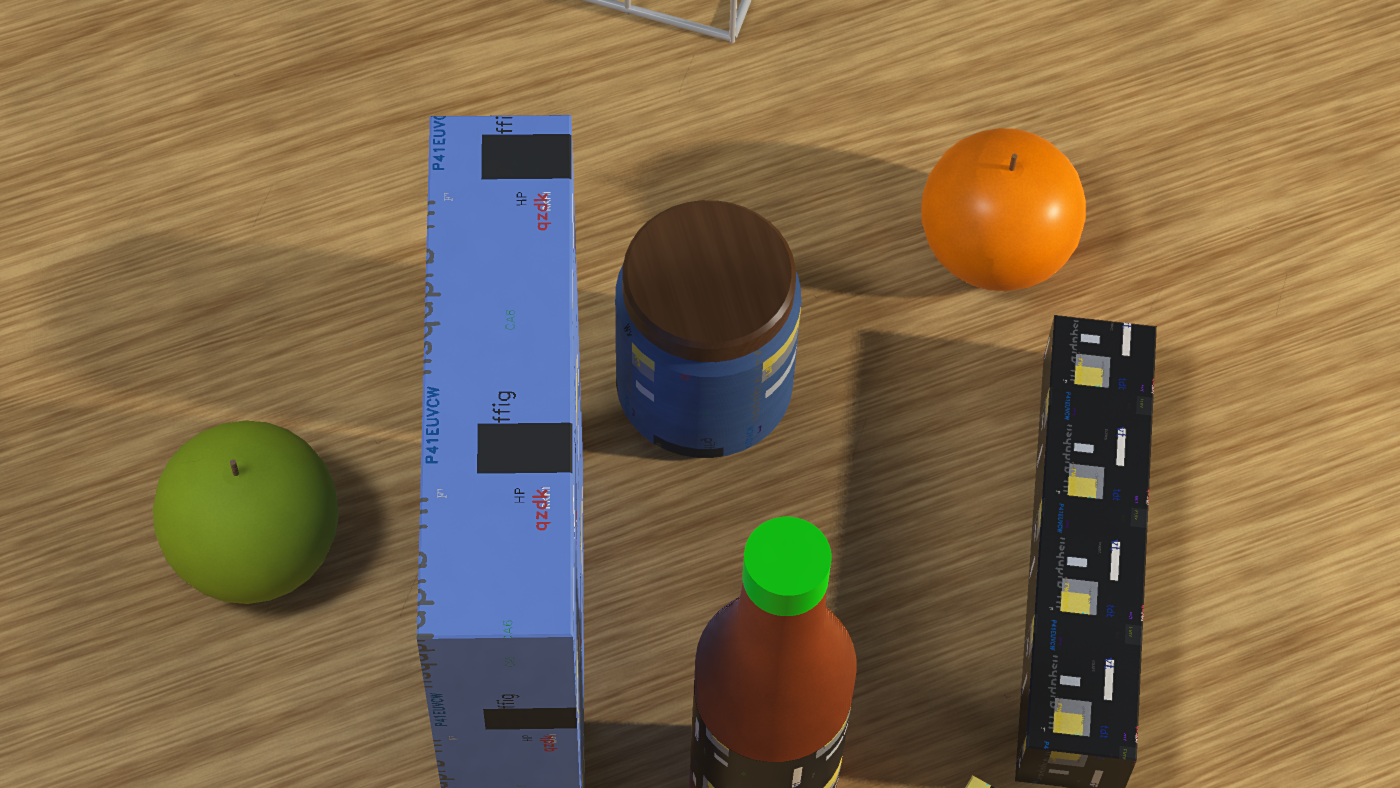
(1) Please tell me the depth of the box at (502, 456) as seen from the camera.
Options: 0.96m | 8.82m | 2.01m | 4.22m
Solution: 0.96m
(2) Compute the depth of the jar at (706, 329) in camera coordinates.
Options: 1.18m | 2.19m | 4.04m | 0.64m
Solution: 1.18m
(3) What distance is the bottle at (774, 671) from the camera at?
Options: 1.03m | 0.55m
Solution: 1.03m
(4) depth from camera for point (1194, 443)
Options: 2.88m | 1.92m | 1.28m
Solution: 1.28m
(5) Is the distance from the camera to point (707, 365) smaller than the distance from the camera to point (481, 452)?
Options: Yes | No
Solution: No
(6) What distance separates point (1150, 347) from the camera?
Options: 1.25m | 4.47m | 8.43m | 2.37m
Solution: 1.25m
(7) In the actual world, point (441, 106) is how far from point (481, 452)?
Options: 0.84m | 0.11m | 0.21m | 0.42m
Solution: 0.42m
